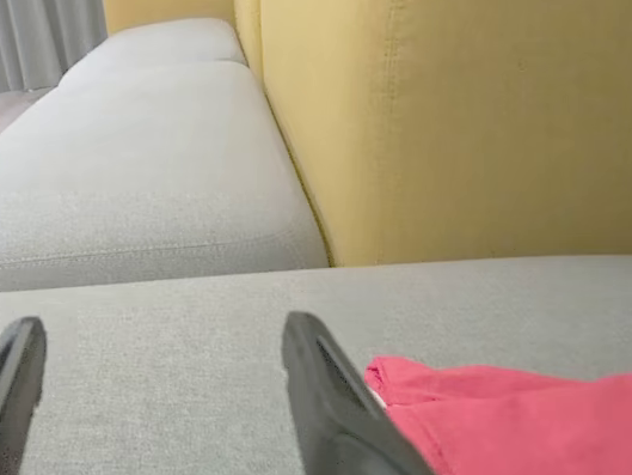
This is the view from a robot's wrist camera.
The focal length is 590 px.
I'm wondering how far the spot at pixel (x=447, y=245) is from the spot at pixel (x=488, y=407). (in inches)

approximately 13.0 in

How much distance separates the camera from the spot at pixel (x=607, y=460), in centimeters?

approximately 25.6 cm

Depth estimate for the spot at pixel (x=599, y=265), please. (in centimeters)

approximately 51.3 cm

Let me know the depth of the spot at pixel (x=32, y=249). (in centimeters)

approximately 60.6 cm

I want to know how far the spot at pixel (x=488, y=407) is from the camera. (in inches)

approximately 11.2 in

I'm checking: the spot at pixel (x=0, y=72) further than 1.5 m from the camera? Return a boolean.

true

